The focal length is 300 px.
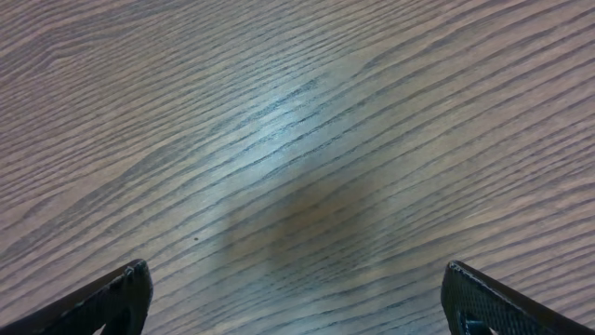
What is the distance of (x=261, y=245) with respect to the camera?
19.0cm

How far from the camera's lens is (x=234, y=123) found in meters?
0.191

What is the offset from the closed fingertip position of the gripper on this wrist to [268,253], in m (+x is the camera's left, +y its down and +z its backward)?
(0.017, 0.020, -0.095)

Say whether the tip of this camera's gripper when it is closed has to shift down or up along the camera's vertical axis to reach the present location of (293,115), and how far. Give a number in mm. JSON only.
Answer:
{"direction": "up", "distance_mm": 66}

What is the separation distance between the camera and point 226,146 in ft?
0.628

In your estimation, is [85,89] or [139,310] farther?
[85,89]

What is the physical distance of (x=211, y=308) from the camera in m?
0.191

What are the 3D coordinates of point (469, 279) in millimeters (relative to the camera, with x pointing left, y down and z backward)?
(-47, 30, -80)

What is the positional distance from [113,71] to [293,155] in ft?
0.424

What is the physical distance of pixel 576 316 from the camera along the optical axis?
18.3 cm

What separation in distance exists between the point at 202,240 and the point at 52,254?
100 millimetres

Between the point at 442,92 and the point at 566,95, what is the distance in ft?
0.249

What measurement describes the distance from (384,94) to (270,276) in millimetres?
135

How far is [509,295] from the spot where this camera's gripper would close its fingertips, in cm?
5.6

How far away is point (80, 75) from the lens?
0.641 ft

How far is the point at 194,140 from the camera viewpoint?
19.2 cm

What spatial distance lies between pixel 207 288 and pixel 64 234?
0.101 m

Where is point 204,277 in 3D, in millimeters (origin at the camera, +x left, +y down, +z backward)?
(57, 71, -191)

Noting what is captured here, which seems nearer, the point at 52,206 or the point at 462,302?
the point at 462,302

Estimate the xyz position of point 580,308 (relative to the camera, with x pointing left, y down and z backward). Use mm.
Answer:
(-174, 86, -183)

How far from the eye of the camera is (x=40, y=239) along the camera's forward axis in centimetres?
19.6

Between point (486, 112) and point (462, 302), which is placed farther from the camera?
point (486, 112)

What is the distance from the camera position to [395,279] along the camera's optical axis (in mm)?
187

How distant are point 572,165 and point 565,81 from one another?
2.03 inches

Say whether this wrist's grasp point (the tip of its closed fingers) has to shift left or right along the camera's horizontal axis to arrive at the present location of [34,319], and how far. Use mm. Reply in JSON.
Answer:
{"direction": "left", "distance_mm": 51}
